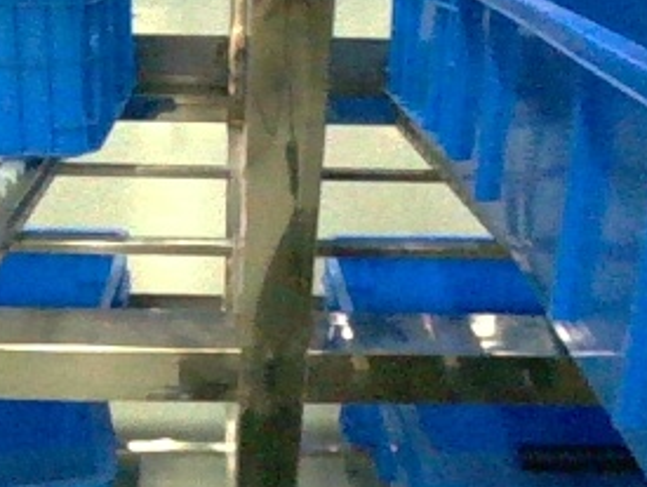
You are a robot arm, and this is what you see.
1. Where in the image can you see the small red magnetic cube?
I'd need a view that shows the small red magnetic cube, and this one doesn't.
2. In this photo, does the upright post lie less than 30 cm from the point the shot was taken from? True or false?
false
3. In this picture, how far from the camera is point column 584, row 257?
around 48.2 cm
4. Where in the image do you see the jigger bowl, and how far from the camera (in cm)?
This photo doesn't show any jigger bowl.
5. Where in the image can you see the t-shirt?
I don't see the t-shirt anywhere in the frame.
